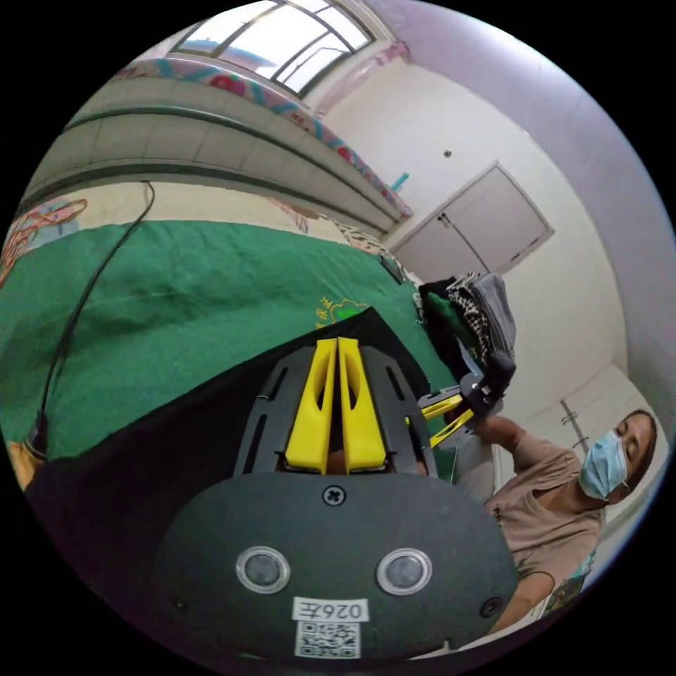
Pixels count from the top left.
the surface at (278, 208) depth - 22.5 inches.
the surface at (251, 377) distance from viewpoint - 9.8 inches.
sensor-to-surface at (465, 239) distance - 83.2 inches.
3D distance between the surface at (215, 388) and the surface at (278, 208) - 25.0 inches.
